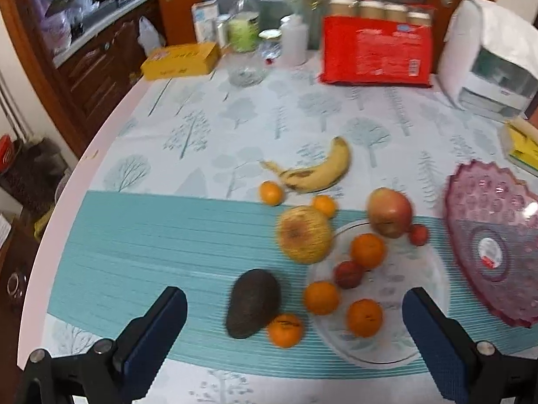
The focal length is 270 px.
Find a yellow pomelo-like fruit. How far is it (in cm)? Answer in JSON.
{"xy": [304, 234], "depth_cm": 30.4}
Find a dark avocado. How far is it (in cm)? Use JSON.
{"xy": [252, 304], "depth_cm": 26.5}
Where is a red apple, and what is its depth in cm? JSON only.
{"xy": [390, 210], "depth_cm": 32.4}
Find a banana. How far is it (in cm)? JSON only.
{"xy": [315, 175], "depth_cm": 37.9}
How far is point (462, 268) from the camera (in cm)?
27.3
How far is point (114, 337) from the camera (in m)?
0.272
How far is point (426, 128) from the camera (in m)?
0.497
